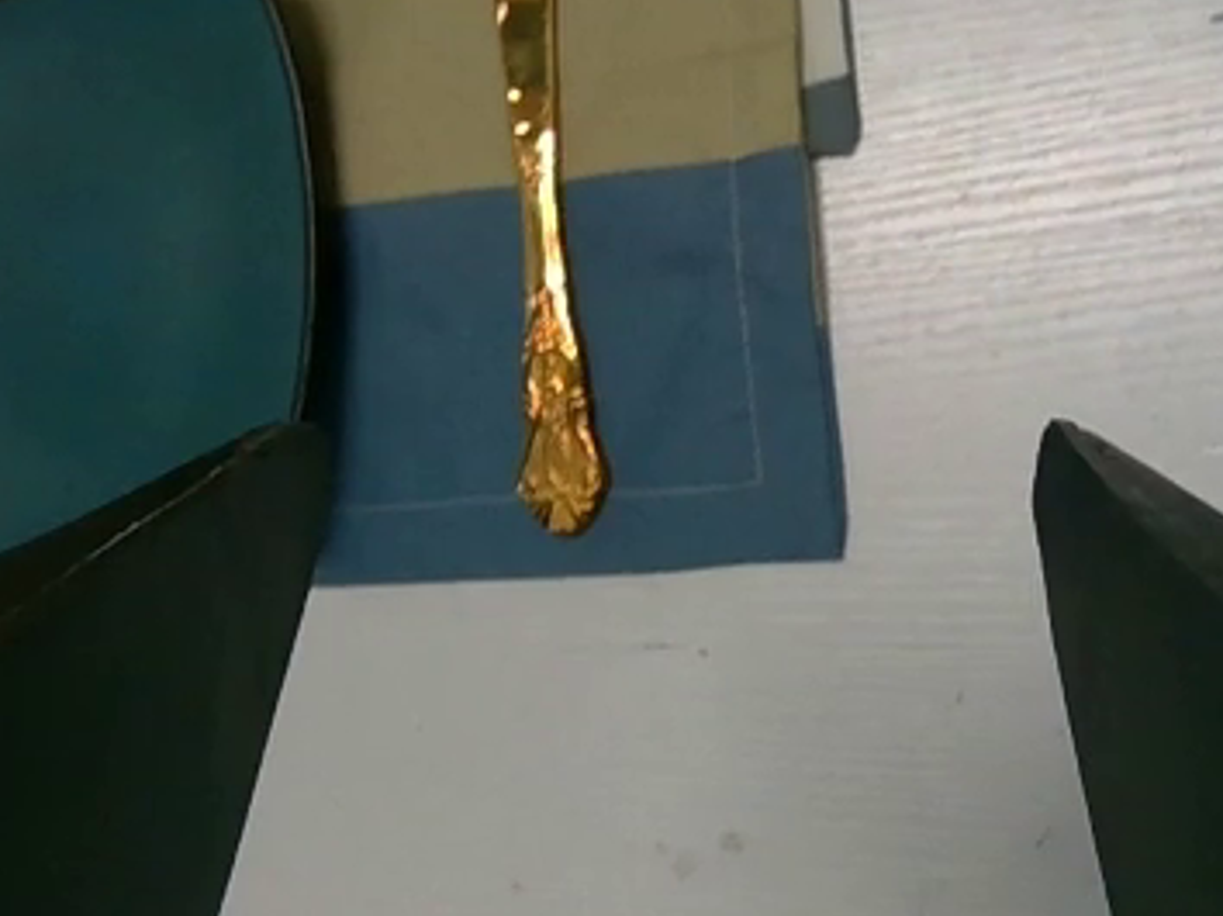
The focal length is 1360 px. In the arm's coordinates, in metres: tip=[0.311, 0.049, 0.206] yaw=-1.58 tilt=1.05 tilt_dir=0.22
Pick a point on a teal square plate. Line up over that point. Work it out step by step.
Teal square plate: at (77, 247)
Going straight down, the gripper lands at: (993, 467)
Offset right in the picture ≈ -0.277 m
Offset up in the picture ≈ 0.064 m
Picture right, in the arm's axes = (cos(yaw), sin(yaw)) = (cos(-1.58), sin(-1.58)) = (-0.009, -1.000)
Picture up, in the arm's axes = (-sin(yaw), cos(yaw)) = (1.000, -0.009)
Move = offset right * picture right + offset up * picture up = -0.277 * (-0.009, -1.000) + 0.064 * (1.000, -0.009) = (0.066, 0.276) m
New position = tip + move = (0.311, 0.049) + (0.066, 0.276) = (0.377, 0.325) m
Distance to move = sqrt(0.066^2 + 0.276^2) = 0.284 m
Already lined up (within 0.02 m)? 0.284 >= 0.02, so no
